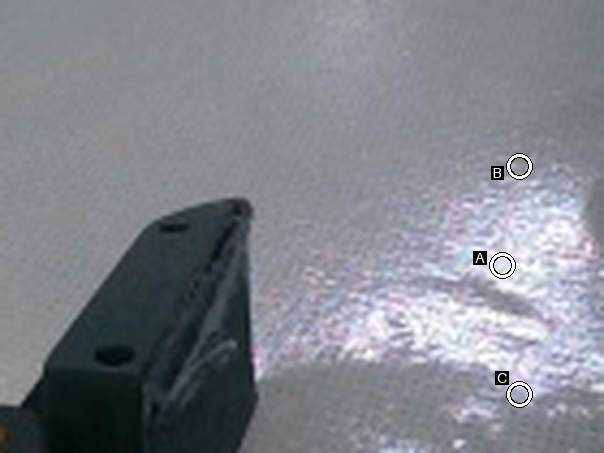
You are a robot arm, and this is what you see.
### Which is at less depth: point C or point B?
That's point C.

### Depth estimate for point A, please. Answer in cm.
It's roughly 13.3 centimetres from the lens.

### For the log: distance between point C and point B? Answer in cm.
I'd say 5.3 centimetres.

